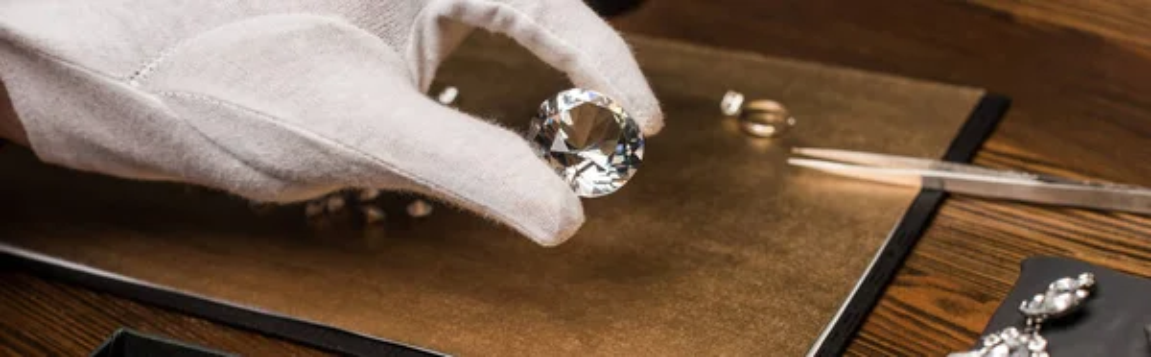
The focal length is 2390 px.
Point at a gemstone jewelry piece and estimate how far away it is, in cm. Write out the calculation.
Pixel: (587, 141)
Edge pixels: (541, 104), (630, 175)
Size in the image = sqrt((630 - 541)^2 + (175 - 104)^2) = 114 px
True size ≈ 3.8 cm
Depth = focal length * true size / size in the image = 2390 * 3.8 / 114 = 79.7 cm
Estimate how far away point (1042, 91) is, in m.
0.997
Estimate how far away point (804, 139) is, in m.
0.968
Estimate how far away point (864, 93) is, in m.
1.008
